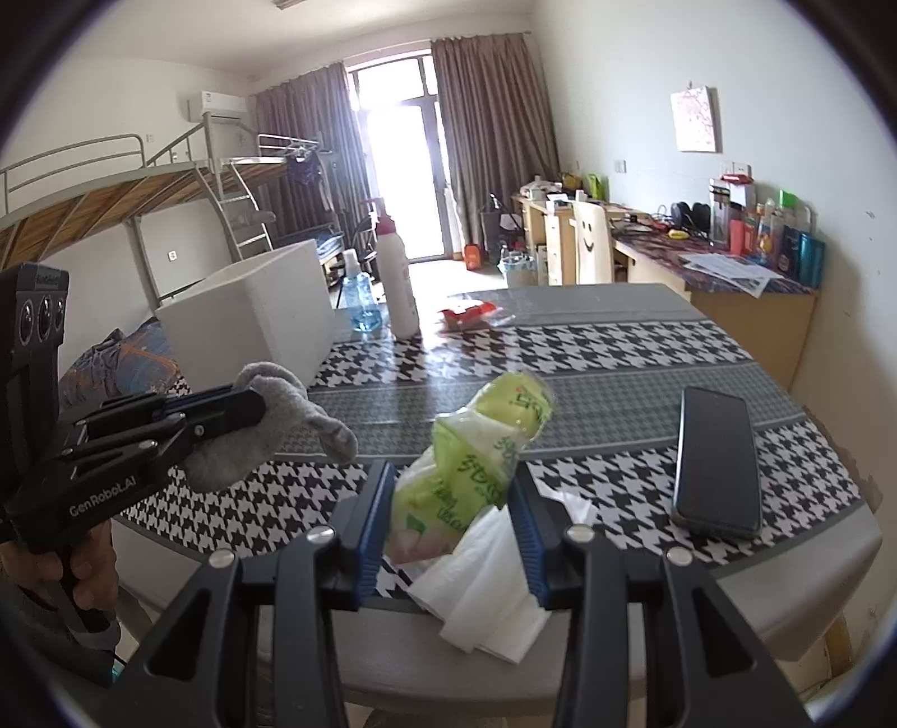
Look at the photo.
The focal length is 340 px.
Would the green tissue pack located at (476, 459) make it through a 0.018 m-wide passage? Nope.
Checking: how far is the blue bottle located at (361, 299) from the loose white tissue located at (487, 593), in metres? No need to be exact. 0.45 m.
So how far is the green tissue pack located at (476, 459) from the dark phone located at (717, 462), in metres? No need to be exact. 0.22 m.
